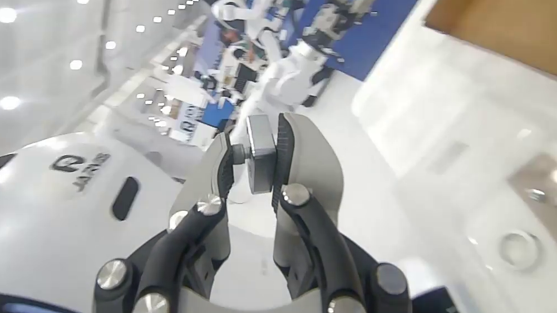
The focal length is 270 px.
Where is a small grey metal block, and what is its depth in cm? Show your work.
Location: (261, 160)
Edges: (261, 114), (261, 193)
Apparent size = 193 - 114 = 79 px
Actual size ≈ 3.8 cm
Depth = focal length × actual size / apparent size = 270 × 3.8 / 79 = 13.0 cm
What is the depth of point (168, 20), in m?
6.523
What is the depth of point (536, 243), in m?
0.294
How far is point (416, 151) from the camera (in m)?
0.512
